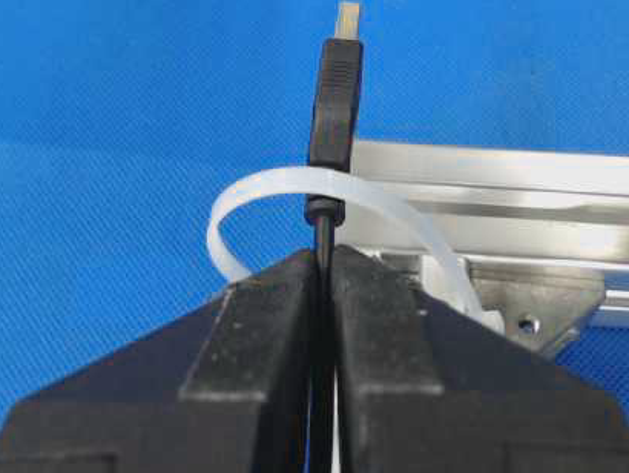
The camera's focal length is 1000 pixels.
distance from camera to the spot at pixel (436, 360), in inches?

3.8 inches.

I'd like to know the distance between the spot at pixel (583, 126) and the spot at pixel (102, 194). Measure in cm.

12.6 centimeters.

